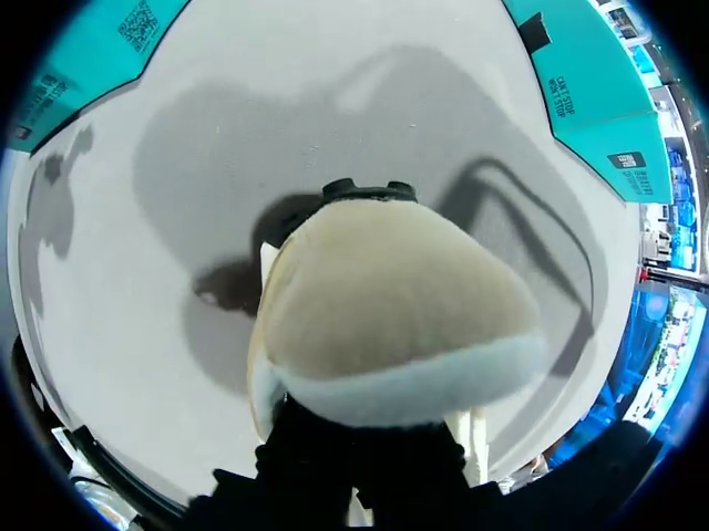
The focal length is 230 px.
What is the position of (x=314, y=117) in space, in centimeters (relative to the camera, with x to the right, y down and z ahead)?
(-2.8, -8.2, 12.2)

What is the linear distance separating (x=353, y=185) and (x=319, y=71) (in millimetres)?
85

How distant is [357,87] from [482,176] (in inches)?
4.20

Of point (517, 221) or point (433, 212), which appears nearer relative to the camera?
point (433, 212)

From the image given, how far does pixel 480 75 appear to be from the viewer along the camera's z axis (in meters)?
0.14

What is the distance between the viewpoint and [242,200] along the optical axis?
0.395 feet

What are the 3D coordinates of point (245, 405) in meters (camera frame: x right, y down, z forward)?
(-0.084, 0.111, 0.132)

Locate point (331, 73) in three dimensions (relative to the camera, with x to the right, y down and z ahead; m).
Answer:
(-0.018, -0.119, 0.120)

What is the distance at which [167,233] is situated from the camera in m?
0.11

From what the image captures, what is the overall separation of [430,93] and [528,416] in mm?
399

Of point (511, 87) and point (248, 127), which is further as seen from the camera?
point (511, 87)

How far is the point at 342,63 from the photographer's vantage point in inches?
4.73

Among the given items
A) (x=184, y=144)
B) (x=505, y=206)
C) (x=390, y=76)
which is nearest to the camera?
(x=184, y=144)

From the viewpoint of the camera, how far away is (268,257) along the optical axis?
12.6 cm

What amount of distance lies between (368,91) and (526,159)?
14.6cm

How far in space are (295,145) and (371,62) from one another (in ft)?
0.28

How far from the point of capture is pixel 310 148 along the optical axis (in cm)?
12.4

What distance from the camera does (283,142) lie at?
121 mm

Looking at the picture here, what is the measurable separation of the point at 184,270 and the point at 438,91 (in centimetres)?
21.1

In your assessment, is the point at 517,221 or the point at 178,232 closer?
the point at 178,232

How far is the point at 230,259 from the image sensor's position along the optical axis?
12.3cm

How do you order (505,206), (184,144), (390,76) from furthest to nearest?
(505,206) → (390,76) → (184,144)

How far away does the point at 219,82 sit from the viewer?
0.345 ft
